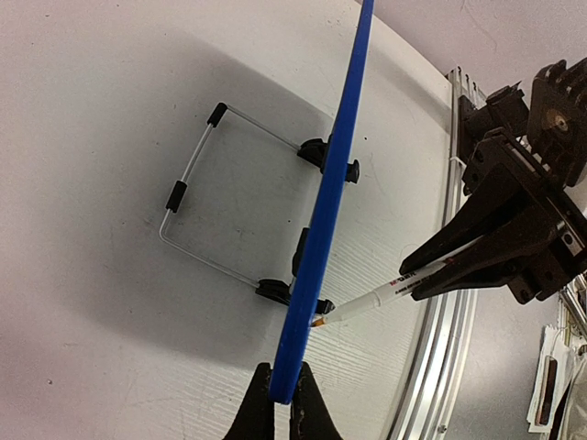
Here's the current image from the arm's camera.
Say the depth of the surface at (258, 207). Depth: 12 in.
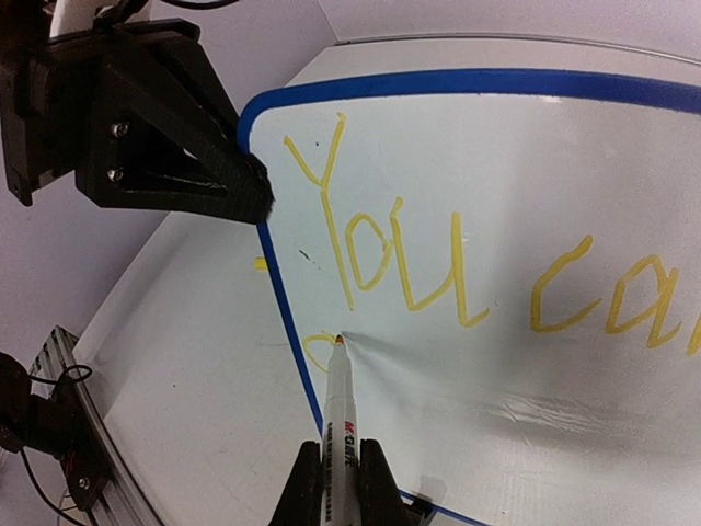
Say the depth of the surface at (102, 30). Depth: 4 in.
